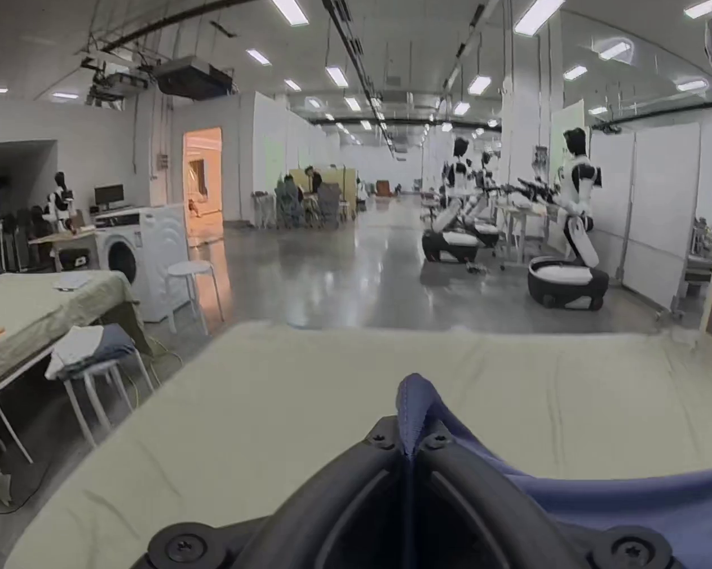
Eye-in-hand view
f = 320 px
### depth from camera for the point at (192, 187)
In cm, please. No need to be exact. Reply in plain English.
The depth of the point at (192, 187) is 767 cm.

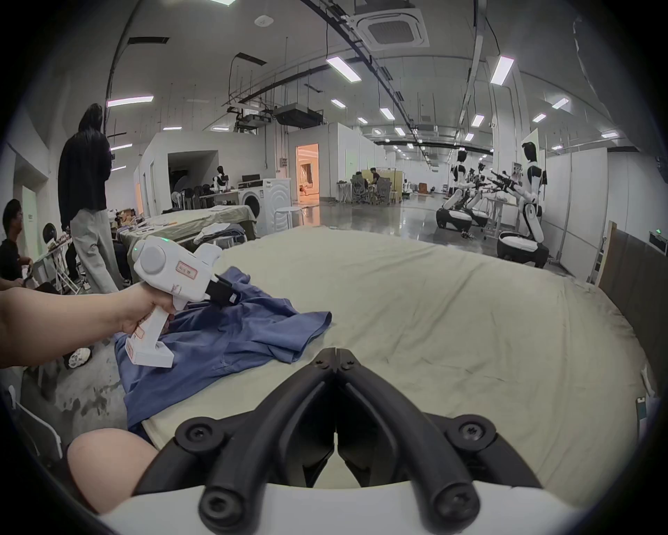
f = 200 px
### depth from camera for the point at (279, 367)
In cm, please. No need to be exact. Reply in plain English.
The depth of the point at (279, 367) is 29 cm.

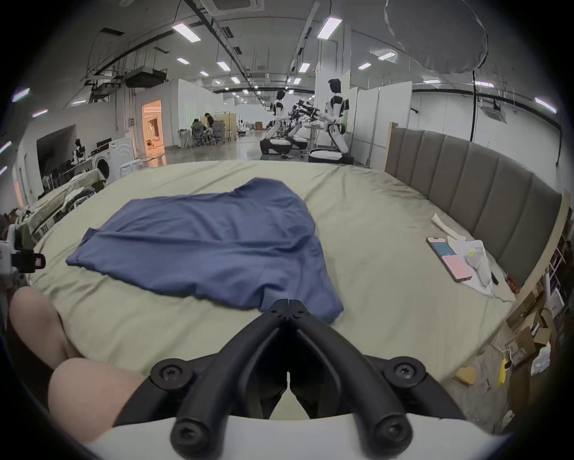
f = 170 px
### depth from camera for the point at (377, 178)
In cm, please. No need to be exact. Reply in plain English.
The depth of the point at (377, 178) is 86 cm.

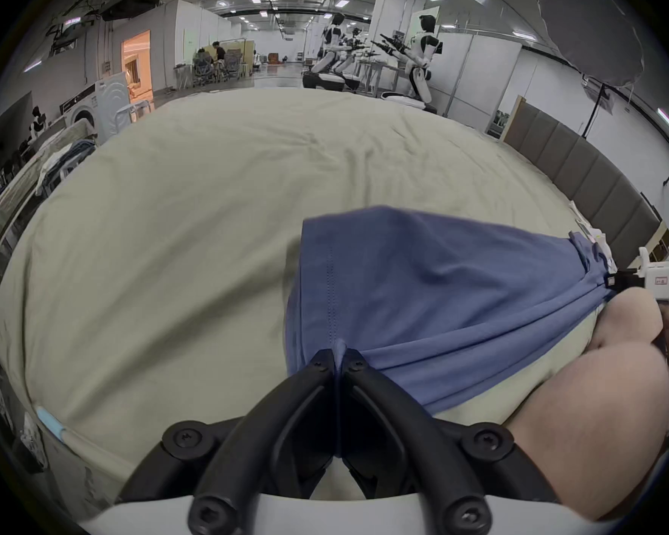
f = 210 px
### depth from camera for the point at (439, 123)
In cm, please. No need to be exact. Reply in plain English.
The depth of the point at (439, 123) is 66 cm.

